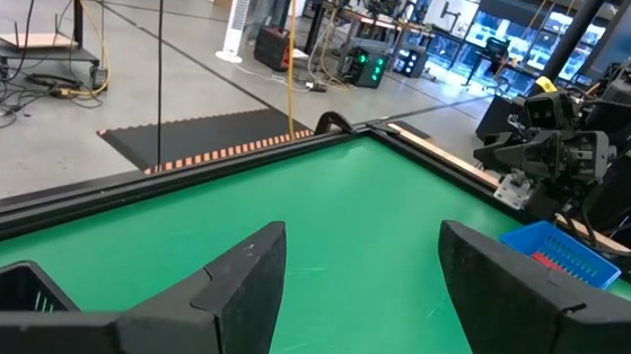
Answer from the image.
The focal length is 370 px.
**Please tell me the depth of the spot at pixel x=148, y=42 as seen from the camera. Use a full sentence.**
The photo places the spot at pixel x=148, y=42 at a depth of 3.60 meters.

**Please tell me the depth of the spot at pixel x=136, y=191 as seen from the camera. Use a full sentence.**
The photo places the spot at pixel x=136, y=191 at a depth of 0.39 meters.

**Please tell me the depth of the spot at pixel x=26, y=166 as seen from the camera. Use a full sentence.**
The photo places the spot at pixel x=26, y=166 at a depth of 1.64 meters.

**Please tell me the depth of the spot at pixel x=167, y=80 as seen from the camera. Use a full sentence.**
The photo places the spot at pixel x=167, y=80 at a depth of 2.93 meters.

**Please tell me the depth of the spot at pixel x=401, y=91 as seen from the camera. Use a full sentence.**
The photo places the spot at pixel x=401, y=91 at a depth of 4.95 meters.

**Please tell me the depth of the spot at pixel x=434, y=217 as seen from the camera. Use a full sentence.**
The photo places the spot at pixel x=434, y=217 at a depth of 0.56 meters.

